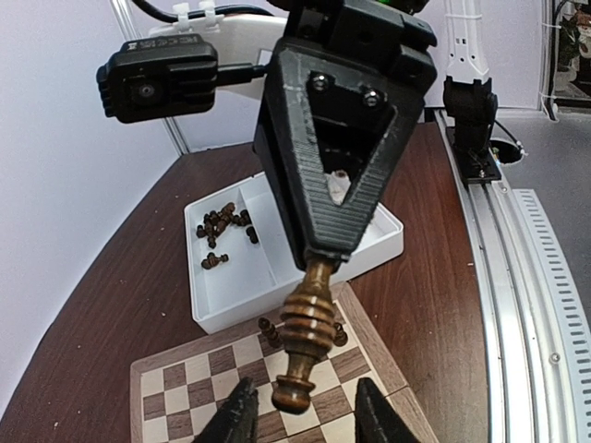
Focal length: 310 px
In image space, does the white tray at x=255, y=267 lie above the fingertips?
Yes.

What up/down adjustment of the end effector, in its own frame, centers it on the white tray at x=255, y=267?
Down 0.137 m.

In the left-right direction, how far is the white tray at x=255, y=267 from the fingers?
Left 0.072 m.

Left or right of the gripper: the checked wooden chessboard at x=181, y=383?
Left.

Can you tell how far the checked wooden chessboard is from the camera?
0.292 m.

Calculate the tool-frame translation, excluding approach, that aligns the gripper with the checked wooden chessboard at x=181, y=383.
Left 0.135 m, then down 0.184 m.

